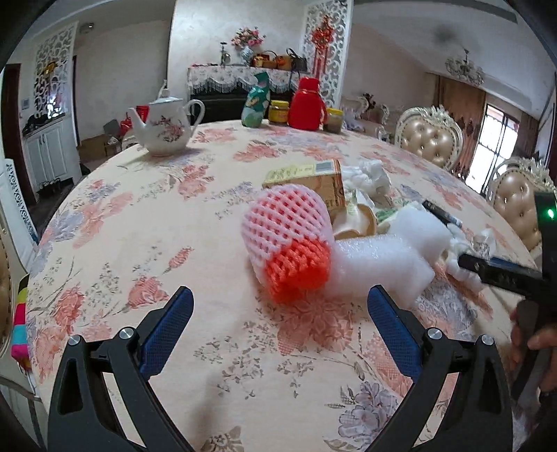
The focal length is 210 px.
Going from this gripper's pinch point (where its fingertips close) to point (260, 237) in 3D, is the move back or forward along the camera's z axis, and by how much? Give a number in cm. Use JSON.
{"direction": "forward", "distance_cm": 3.7}

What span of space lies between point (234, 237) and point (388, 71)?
4812 mm

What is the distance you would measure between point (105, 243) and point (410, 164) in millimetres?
891

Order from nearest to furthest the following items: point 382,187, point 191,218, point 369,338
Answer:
1. point 369,338
2. point 191,218
3. point 382,187

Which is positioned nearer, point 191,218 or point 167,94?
point 191,218

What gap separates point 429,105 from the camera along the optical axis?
3.92 meters

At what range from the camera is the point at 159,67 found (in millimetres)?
2139

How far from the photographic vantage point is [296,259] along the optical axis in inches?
5.68

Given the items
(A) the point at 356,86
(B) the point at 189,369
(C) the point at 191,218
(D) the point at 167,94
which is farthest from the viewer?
(A) the point at 356,86

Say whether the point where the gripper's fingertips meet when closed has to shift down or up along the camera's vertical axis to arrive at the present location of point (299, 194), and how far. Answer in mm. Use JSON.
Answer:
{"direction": "up", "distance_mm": 65}

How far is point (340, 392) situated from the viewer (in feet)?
0.38

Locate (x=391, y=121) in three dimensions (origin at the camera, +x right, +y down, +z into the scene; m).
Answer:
(2.319, -2.265, 3.615)

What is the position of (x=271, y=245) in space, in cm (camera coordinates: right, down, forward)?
(-0.7, 1.2, 15.7)

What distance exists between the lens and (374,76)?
118.40 inches

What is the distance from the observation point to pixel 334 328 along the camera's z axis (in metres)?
0.16

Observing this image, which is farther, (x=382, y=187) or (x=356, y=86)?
(x=356, y=86)

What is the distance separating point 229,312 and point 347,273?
10.2 cm

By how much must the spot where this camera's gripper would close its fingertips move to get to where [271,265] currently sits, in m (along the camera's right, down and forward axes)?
(-0.006, -0.009, 0.023)

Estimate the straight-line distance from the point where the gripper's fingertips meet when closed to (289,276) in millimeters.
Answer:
14

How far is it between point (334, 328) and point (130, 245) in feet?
0.77

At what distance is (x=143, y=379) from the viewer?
4.4cm

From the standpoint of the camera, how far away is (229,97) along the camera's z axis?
2.07 metres

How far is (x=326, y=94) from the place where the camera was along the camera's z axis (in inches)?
88.57

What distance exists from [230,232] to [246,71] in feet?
8.38

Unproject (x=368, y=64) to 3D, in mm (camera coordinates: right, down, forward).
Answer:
(1630, -3058, 2819)

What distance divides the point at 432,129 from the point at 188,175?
151.3 centimetres

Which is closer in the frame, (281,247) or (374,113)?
(281,247)
